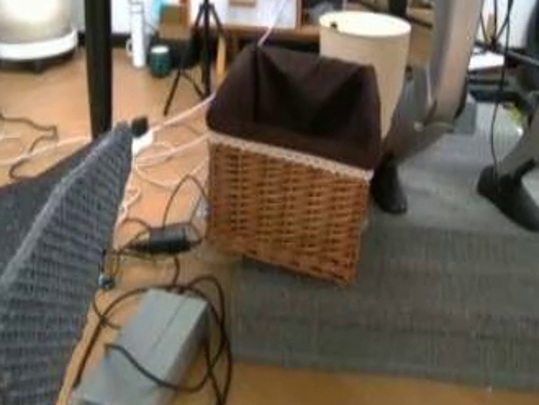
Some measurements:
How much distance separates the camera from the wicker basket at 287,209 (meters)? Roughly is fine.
0.98
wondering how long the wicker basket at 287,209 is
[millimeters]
286
